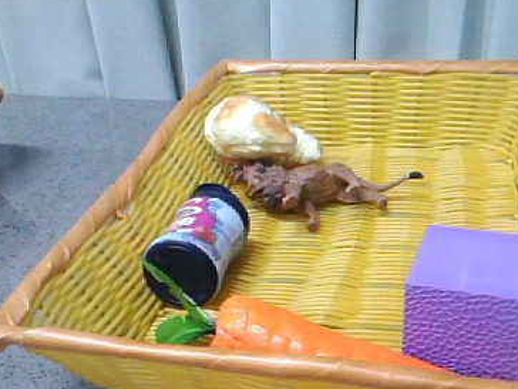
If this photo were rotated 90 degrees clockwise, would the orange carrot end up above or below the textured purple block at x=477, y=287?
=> above
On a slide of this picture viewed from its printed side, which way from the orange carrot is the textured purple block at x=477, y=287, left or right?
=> right
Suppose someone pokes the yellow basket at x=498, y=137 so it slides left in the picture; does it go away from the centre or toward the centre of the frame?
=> toward the centre
